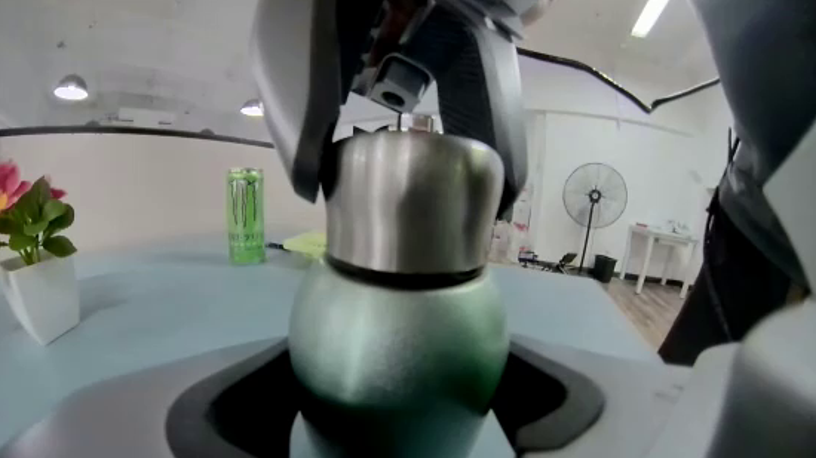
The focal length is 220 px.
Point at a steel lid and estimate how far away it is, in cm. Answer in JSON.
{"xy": [408, 200], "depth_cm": 6.2}
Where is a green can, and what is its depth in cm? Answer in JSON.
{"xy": [245, 214], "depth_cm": 29.8}
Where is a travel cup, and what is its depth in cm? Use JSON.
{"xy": [395, 328], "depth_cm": 6.3}
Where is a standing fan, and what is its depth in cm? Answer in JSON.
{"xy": [595, 197], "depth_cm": 215.9}
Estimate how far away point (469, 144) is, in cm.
6.4
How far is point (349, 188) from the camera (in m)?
0.067
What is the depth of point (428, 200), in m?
0.062
